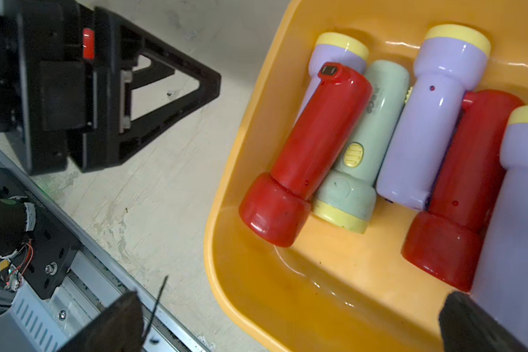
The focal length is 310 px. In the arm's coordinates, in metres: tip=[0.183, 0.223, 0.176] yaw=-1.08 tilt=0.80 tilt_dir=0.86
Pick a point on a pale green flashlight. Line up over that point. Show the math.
Pale green flashlight: pixel (345, 195)
Where the gripper would land: (369, 264)
Gap right in the image ≈ -0.007 m
Gap up in the image ≈ 0.046 m
Image right, in the arm's axes = (cos(yaw), sin(yaw)) = (cos(-1.08), sin(-1.08)) = (0.471, -0.882)
Image up, in the arm's axes = (-sin(yaw), cos(yaw)) = (0.882, 0.471)
Move = gap right × image right + gap up × image up = -0.007 × (0.471, -0.882) + 0.046 × (0.882, 0.471) = (0.037, 0.028) m
Target = tip + move = (0.183, 0.223) + (0.037, 0.028) = (0.220, 0.251) m
Distance to move = √(0.037² + 0.028²) = 0.046 m
Lined up before moving (within 0.02 m)? 0.046 ≥ 0.02, so no
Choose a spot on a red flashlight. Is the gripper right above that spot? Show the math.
Red flashlight: pixel (275, 207)
Where the gripper would land: (369, 264)
Gap right in the image ≈ -0.053 m
Gap up in the image ≈ 0.039 m
Image right, in the arm's axes = (cos(yaw), sin(yaw)) = (cos(-1.08), sin(-1.08)) = (0.471, -0.882)
Image up, in the arm's axes = (-sin(yaw), cos(yaw)) = (0.882, 0.471)
Move = gap right × image right + gap up × image up = -0.053 × (0.471, -0.882) + 0.039 × (0.882, 0.471) = (0.009, 0.065) m
Target = tip + move = (0.183, 0.223) + (0.009, 0.065) = (0.192, 0.288) m
Distance to move = √(0.009² + 0.065²) = 0.066 m
Lined up (within 0.02 m)? 0.066 ≥ 0.02, so no
